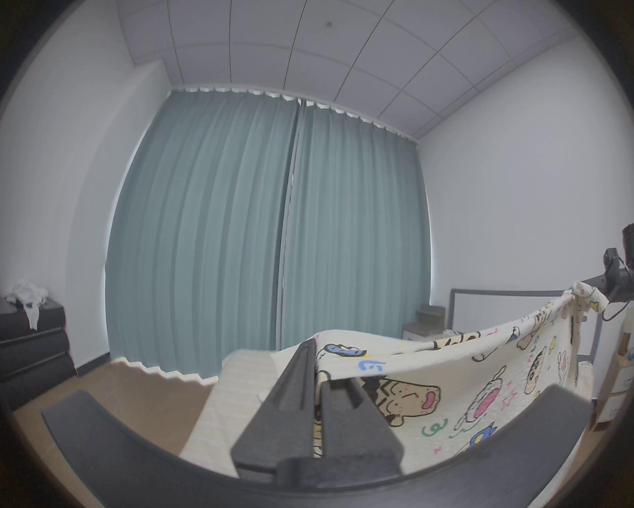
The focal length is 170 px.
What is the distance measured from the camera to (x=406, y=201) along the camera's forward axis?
1.811 meters

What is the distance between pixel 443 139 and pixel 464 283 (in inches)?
68.59

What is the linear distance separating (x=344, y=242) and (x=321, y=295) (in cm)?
51.0

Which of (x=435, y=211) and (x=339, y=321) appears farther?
(x=435, y=211)

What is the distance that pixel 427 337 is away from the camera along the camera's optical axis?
4.258ft

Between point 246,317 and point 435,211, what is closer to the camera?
point 246,317

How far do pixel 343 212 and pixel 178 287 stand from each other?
1.548 m

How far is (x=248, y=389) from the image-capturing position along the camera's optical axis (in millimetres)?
625

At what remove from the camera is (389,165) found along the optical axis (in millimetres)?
1800

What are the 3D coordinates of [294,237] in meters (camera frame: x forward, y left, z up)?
(1.390, 0.181, 0.131)

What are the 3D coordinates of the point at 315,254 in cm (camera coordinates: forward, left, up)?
(143.4, 0.8, -0.7)

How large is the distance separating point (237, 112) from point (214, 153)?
570mm

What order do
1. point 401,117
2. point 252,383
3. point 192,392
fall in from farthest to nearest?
point 401,117
point 192,392
point 252,383

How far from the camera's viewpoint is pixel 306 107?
1584mm

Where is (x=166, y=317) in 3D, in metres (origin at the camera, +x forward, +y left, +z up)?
(1.051, 1.208, -0.510)

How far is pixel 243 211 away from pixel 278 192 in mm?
335

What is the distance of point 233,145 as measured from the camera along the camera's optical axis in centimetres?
131.4

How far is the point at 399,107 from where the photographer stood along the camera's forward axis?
1544mm

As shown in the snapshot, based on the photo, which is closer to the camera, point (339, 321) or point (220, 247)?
point (220, 247)

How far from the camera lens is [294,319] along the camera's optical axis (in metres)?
1.326

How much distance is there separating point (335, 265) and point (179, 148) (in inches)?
71.55

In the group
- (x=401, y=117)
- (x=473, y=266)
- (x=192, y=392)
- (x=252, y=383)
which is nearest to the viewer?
(x=252, y=383)

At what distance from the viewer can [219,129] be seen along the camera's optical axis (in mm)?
1283
